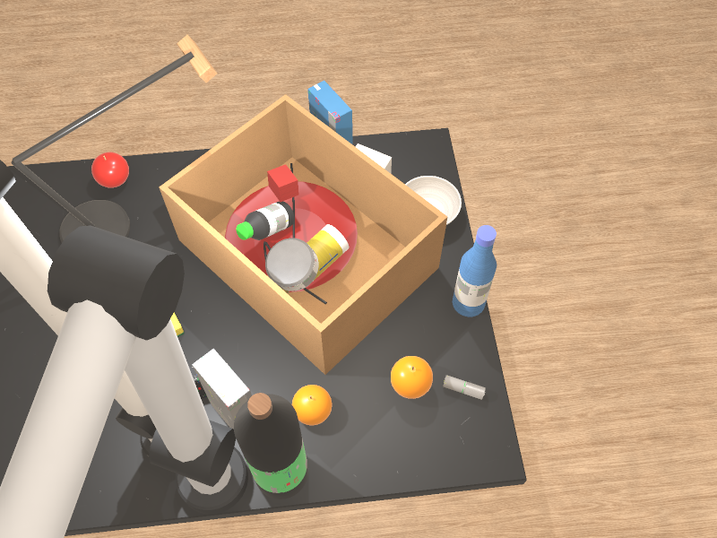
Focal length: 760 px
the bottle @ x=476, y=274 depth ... 1.25 metres
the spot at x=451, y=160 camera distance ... 1.55 metres
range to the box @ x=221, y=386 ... 1.12 metres
